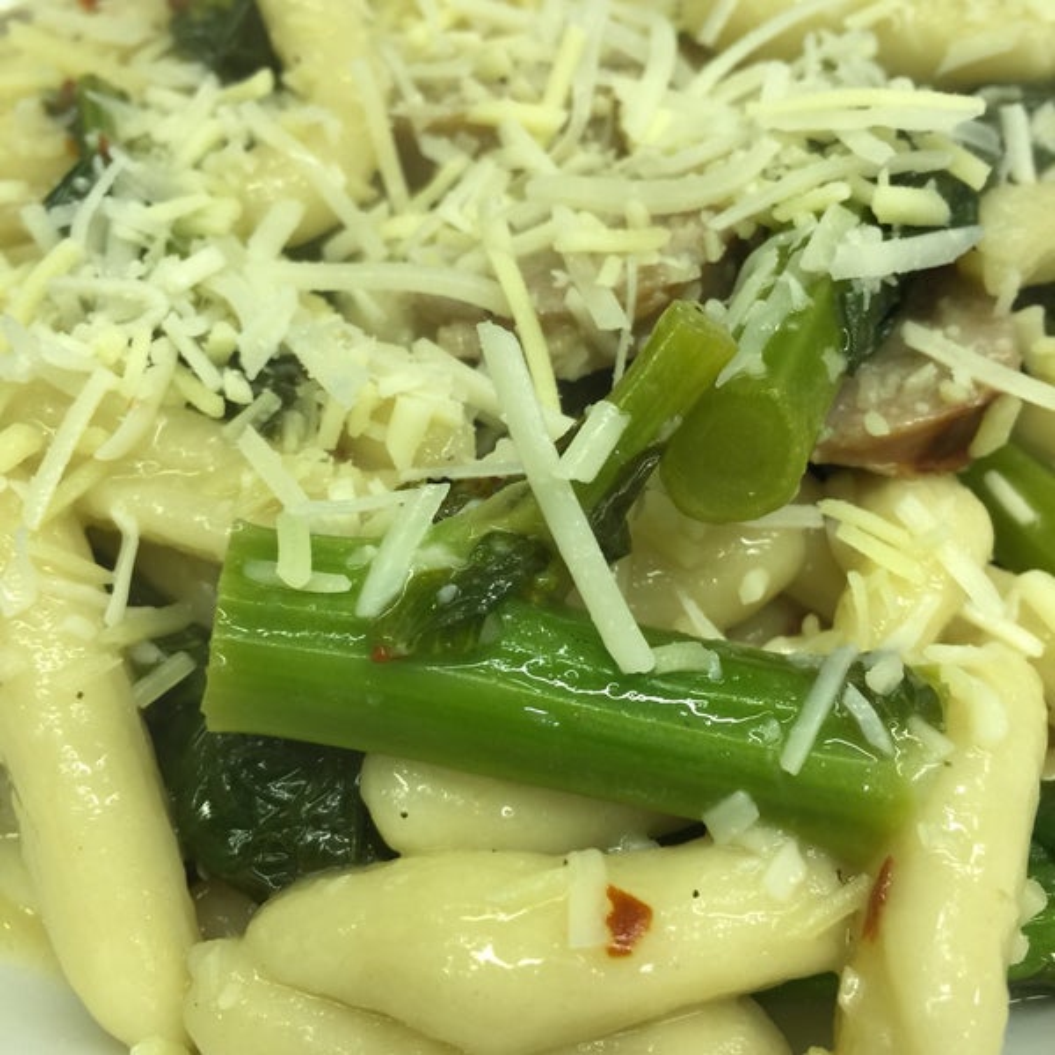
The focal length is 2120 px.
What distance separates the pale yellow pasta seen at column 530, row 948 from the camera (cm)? 12.4cm
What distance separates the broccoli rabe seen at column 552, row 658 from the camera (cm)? 12.8cm
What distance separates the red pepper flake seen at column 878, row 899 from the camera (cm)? 12.7cm
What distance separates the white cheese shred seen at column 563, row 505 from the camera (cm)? 12.7cm
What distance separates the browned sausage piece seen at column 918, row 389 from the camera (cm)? 14.6cm
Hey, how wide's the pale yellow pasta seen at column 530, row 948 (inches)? 0.4in
